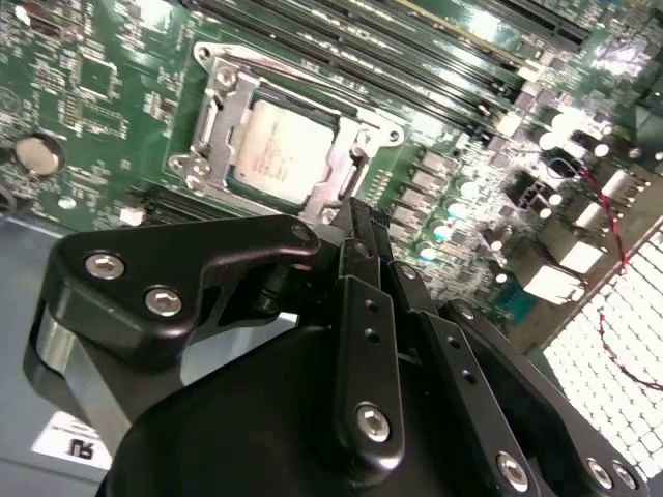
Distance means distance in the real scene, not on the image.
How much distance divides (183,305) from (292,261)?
3.7cm

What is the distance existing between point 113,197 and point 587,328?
25.0 centimetres

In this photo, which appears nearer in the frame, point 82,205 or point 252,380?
point 252,380

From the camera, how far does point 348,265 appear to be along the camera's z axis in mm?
110

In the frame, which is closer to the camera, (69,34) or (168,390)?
(168,390)

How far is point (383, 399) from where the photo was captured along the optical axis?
0.225 ft

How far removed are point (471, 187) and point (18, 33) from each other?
0.723 ft

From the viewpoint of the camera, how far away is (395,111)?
19.2 centimetres

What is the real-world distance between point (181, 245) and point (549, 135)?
0.573 ft

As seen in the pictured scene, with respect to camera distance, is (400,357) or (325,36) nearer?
(400,357)

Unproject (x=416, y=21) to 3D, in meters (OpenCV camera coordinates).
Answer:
(0.036, -0.095, 0.171)

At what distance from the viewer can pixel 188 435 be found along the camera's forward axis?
0.187ft

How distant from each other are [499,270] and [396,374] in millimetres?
171

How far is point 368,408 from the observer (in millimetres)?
66

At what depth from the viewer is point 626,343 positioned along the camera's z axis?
17.3 cm

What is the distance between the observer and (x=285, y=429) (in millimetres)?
65

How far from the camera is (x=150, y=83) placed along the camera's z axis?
190 millimetres

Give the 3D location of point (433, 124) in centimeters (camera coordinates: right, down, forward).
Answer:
(4.9, -5.8, 19.5)

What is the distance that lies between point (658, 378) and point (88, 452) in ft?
0.705

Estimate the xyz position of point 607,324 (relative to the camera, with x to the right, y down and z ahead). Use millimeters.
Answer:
(126, 36, 185)

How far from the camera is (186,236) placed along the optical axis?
3.50 inches

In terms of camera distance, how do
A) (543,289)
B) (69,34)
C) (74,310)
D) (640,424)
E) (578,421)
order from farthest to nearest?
(543,289) > (69,34) > (640,424) > (578,421) > (74,310)

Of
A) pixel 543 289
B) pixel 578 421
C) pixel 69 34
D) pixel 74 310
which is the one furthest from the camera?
pixel 543 289
